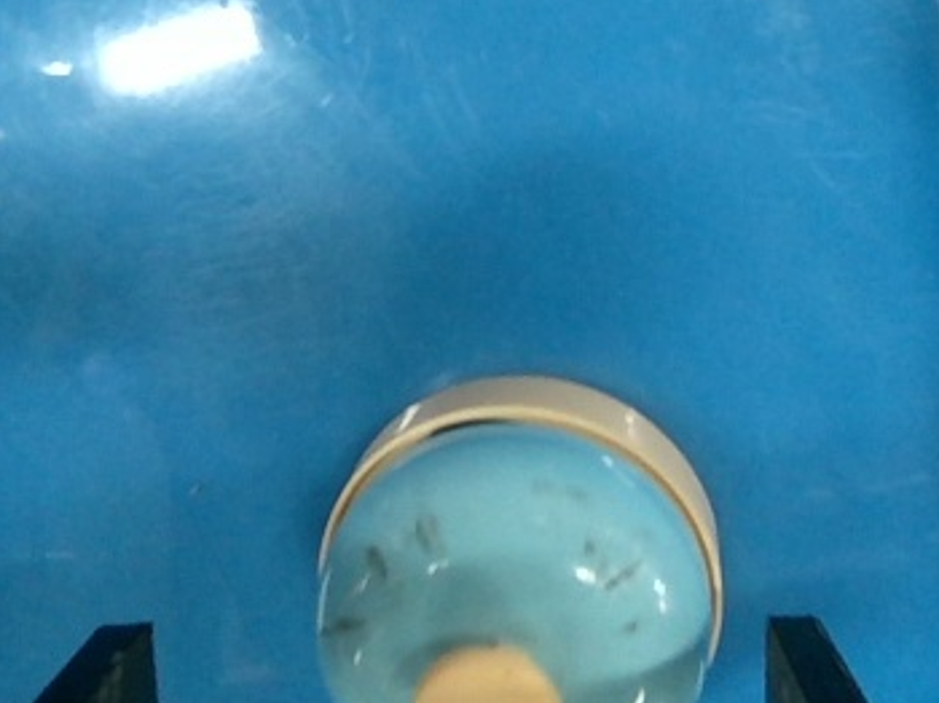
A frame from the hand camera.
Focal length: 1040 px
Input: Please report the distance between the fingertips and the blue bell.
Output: Around 1.2 inches to the blue bell.
